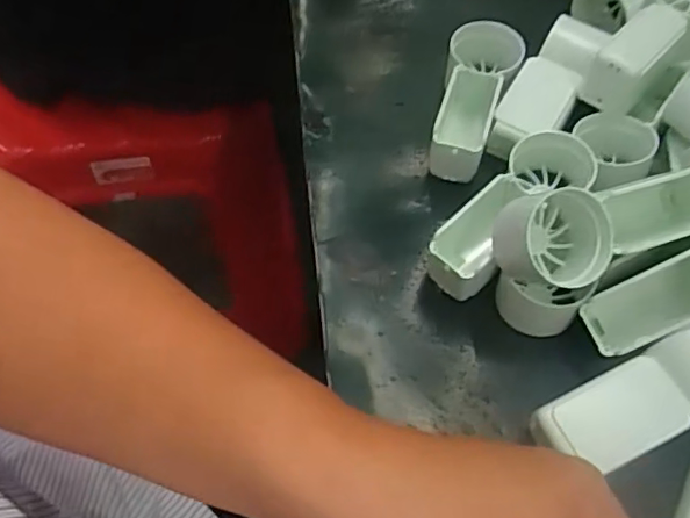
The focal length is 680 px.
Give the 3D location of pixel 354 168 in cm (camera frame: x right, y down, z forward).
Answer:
(0.5, -4.9, 37.5)

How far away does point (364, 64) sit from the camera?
1.337ft

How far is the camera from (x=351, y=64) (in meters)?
0.41

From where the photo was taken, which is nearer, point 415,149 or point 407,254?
point 407,254

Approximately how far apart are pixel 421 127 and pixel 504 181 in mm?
84

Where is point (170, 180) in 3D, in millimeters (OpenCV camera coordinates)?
(-194, -87, 758)

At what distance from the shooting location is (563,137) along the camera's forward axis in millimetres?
330

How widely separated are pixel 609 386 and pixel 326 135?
19.7 cm

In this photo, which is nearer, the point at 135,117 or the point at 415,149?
the point at 415,149

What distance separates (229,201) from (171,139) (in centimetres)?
9.5

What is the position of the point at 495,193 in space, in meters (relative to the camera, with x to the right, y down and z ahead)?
(0.071, -0.031, 0.323)

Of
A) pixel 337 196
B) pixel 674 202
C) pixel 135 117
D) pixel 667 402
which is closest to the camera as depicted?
pixel 667 402

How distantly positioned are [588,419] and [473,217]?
104mm

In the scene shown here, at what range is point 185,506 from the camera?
40.6 cm

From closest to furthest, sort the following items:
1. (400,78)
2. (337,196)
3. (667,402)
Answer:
1. (667,402)
2. (337,196)
3. (400,78)

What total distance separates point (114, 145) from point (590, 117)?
536mm

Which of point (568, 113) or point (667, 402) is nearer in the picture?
point (667, 402)

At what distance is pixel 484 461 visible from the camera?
0.717 feet

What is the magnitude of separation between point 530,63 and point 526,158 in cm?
6.7

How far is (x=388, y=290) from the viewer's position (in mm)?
329

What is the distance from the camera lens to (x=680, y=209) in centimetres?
32.3

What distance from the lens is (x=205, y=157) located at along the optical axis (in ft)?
2.42

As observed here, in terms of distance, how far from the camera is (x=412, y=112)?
398mm
